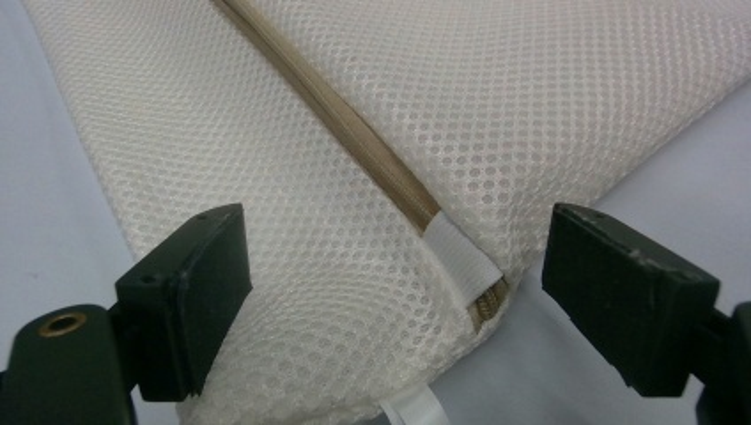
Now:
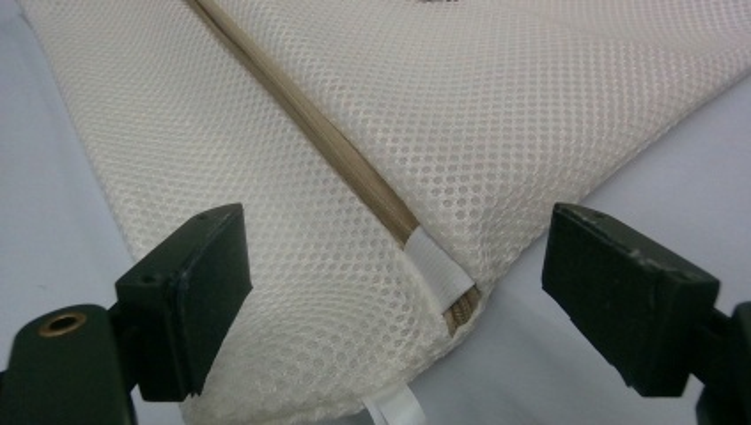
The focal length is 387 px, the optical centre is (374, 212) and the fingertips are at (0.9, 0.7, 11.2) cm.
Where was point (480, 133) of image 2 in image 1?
[508, 109]
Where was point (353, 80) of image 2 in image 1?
[366, 51]
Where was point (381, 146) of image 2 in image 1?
[398, 122]
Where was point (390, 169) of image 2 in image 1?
[408, 148]
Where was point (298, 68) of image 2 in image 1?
[305, 37]
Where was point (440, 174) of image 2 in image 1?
[464, 154]
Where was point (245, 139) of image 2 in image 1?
[248, 116]
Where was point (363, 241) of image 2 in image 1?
[378, 227]
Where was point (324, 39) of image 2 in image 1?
[333, 7]
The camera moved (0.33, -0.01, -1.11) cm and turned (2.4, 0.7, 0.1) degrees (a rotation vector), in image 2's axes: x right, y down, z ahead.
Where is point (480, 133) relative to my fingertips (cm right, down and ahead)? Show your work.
Match in image 1: (508, 109)
Lens distortion: small
Corrected for the turn = (508, 109) rotated by (-2.4, -0.7, -0.1) degrees = (501, 126)
Shift in x = 501 - 480 = 21 px
Pixels from centre = 501 - 374 = 127 px
Depth = (focal length · move right - pixels from centre · move ahead) / shift = (387 · 0.33 - 127 · (-1.11)) / 21 = (127.71 - (-140.97)) / 21 = 268.68 / 21 = 12.8 cm
Right of the camera = (x - centre x) · depth / focal length = (480 - 374) · 12.8 / 387 = 3.5 cm
Down from the camera = (y - centre y) · depth / focal length = (133 - 212) · 12.8 / 387 = -2.6 cm
Offset = (right, down, depth) - fingertips = (3.5, -2.6, 12.8) - (0.9, 0.7, 11.2) = (2.6, -3.3, 1.6) cm
Between the fingers? no
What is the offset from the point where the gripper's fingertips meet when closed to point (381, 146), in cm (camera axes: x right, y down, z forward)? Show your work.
Match in image 1: (398, 122)
Lens distortion: small
Corrected for the turn = (398, 122) rotated by (-2.4, -0.7, -0.1) degrees = (393, 139)
Shift in x = 393 - 381 = 12 px
Pixels from centre = 393 - 374 = 19 px
Depth = (focal length · move right - pixels from centre · move ahead) / shift = (387 · 0.33 - 19 · (-1.11)) / 12 = (127.71 - (-21.09)) / 12 = 148.8 / 12 = 12.4 cm
Right of the camera = (x - centre x) · depth / focal length = (381 - 374) · 12.4 / 387 = 0.2 cm
Down from the camera = (y - centre y) · depth / focal length = (146 - 212) · 12.4 / 387 = -2.1 cm
Offset = (right, down, depth) - fingertips = (0.2, -2.1, 12.4) - (0.9, 0.7, 11.2) = (-0.7, -2.8, 1.2) cm
Between the fingers? no
